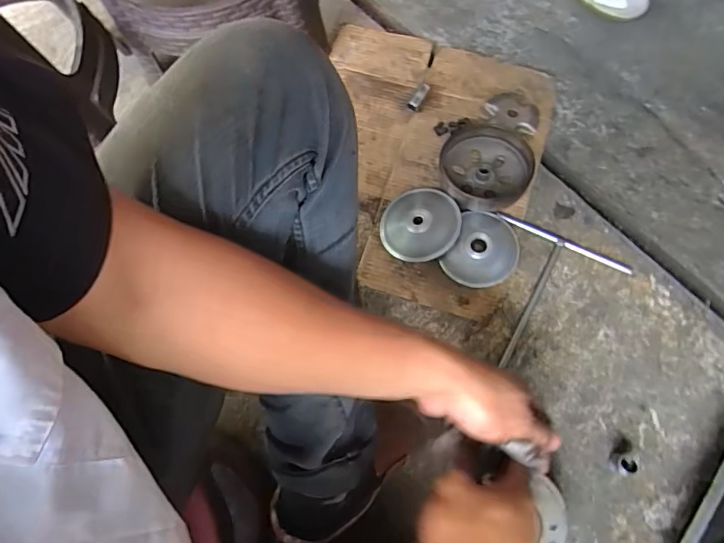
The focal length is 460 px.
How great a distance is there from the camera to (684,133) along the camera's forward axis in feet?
2.53

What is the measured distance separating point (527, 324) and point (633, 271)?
0.17 meters

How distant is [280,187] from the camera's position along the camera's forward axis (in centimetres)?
32.5

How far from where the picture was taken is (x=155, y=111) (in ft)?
1.04

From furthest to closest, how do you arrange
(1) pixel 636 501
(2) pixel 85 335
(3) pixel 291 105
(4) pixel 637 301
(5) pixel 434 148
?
(5) pixel 434 148, (4) pixel 637 301, (1) pixel 636 501, (3) pixel 291 105, (2) pixel 85 335

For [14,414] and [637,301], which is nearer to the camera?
[14,414]

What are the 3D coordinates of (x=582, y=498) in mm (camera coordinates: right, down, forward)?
(273, 281, 575)

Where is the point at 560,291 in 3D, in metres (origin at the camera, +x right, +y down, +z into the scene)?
(0.274, 0.027, 0.643)

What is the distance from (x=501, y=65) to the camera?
777mm

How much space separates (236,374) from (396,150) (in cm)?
51.0

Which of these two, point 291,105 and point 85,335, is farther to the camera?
point 291,105

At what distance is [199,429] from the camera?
1.379ft

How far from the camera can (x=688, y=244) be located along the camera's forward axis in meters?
0.65

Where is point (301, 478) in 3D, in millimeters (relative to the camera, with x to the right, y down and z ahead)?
(-59, 199, 448)

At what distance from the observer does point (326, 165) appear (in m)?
0.35

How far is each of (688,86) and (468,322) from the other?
0.59 m

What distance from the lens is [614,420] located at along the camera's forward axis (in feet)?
1.94

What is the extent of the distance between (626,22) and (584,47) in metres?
0.09

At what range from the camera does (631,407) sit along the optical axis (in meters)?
0.59

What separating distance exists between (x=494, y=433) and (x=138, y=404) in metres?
0.28

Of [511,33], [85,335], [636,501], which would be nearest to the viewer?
[85,335]

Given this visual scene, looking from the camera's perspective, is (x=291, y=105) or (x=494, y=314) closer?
(x=291, y=105)

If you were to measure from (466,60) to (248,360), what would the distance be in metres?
0.66
